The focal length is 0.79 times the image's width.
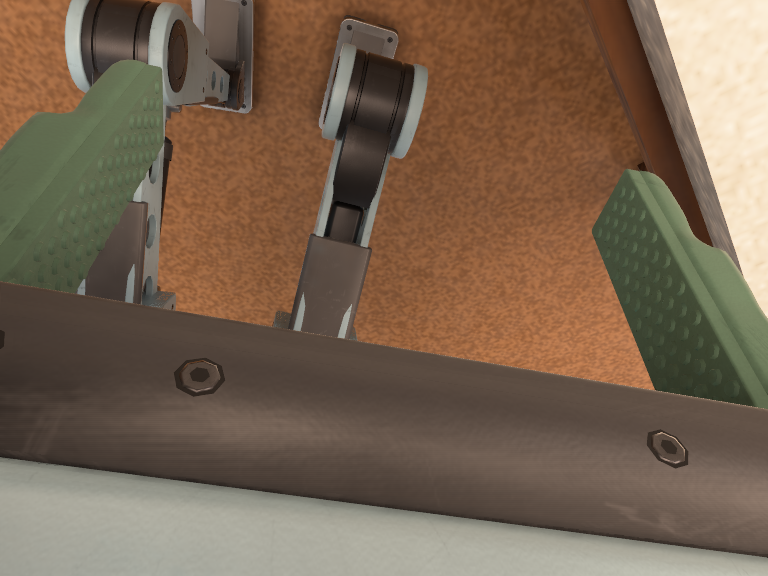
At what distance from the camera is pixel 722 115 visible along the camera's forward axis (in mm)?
252

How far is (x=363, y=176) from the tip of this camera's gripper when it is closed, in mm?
460

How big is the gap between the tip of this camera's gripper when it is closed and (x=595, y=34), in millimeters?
223

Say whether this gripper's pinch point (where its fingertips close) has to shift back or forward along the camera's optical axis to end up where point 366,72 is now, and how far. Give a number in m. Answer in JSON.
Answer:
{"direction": "forward", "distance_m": 0.423}

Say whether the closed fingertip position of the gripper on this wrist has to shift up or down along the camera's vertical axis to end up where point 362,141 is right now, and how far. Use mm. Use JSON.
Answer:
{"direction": "up", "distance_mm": 110}

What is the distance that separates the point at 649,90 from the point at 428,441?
0.302 metres

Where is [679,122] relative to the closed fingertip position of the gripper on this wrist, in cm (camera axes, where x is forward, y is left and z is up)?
(14.0, -13.7, 4.6)

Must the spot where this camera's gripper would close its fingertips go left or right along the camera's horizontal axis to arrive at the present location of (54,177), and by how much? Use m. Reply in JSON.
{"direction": "left", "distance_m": 0.056}

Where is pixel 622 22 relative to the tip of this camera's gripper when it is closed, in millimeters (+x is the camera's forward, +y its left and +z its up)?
(137, -109, 92)

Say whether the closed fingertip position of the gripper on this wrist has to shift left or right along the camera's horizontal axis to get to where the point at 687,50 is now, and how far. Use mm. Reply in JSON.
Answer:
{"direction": "right", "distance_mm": 114}

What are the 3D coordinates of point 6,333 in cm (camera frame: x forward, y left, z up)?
(5.9, 3.6, -0.4)

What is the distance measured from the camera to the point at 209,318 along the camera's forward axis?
2.60 inches

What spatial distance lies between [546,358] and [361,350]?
1.475 m

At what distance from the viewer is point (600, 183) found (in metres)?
1.150

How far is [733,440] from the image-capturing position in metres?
0.070

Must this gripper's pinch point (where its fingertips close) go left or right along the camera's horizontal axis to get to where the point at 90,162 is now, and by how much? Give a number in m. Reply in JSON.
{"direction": "left", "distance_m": 0.053}

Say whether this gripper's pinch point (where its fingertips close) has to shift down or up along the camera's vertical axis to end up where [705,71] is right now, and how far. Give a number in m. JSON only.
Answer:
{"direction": "up", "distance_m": 0.053}

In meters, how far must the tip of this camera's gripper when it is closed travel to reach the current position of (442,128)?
0.971

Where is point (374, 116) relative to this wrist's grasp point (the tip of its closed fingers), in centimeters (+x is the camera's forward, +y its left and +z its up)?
(43.0, 1.2, 13.1)

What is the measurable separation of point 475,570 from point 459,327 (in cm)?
137.5
